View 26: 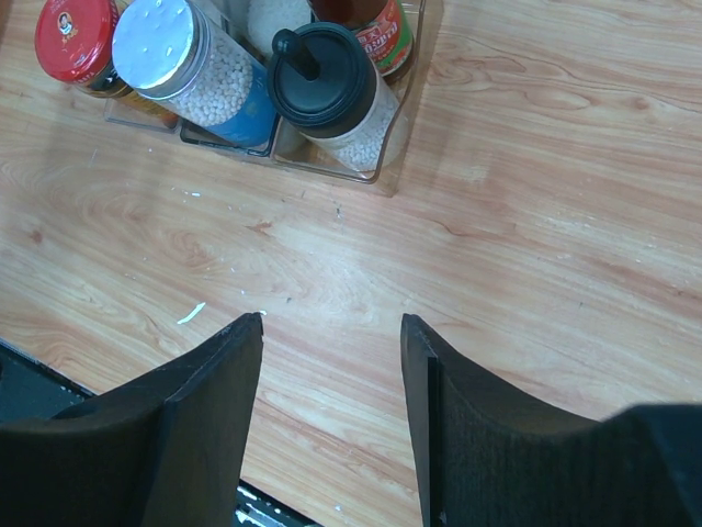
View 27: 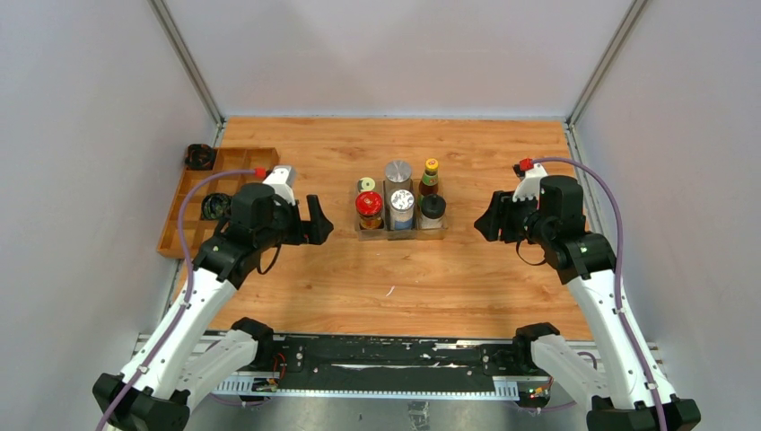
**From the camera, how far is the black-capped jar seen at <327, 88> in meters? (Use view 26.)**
0.265 m.

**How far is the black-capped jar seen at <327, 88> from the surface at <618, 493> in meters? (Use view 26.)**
0.259 m.

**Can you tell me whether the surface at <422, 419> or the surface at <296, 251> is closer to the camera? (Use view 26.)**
The surface at <422, 419>.

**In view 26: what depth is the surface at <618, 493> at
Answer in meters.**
0.036 m.

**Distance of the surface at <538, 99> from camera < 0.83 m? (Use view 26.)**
Yes.

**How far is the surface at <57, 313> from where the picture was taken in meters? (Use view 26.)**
0.468 m.

